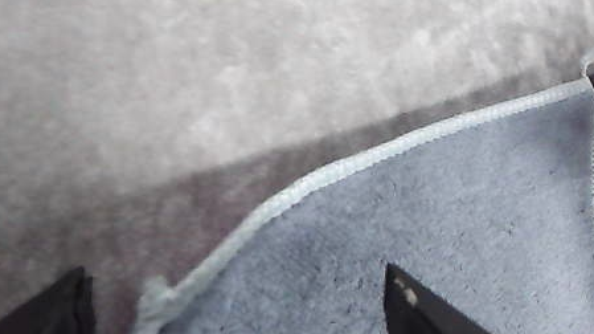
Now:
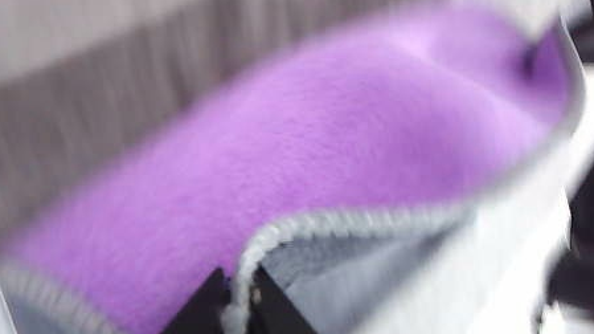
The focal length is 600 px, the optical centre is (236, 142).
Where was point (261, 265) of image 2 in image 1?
on the gripper
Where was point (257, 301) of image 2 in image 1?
on the gripper
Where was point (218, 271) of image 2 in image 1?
on the gripper
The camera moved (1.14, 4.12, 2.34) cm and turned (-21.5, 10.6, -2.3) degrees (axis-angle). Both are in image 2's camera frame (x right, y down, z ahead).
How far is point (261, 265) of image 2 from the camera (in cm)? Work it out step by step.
In image 1: it moves with the camera, so can't triangulate
Estimated depth ≈ 12.1 cm
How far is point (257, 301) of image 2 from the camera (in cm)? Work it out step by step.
In image 1: it moves with the camera, so can't triangulate
Estimated depth ≈ 10.7 cm
